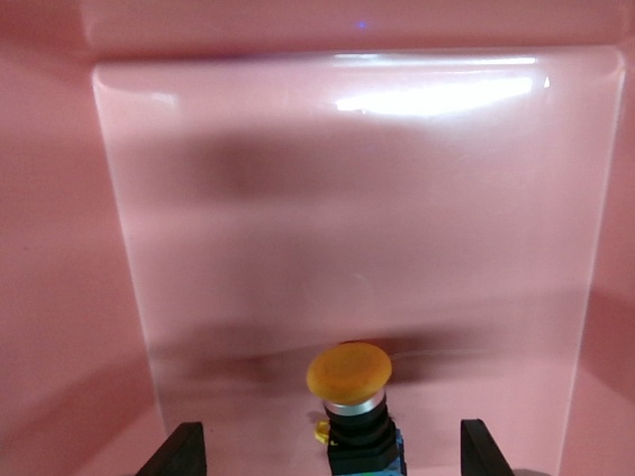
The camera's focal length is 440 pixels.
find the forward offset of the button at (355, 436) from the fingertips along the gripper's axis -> 33mm
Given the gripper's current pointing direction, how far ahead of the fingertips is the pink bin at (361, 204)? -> 40mm
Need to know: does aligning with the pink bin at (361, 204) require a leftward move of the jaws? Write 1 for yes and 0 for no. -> 0
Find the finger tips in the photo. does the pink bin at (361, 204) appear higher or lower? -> higher
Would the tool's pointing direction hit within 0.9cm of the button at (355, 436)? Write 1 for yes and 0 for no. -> 0
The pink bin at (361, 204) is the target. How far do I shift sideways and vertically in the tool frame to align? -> 11mm to the right and 86mm up
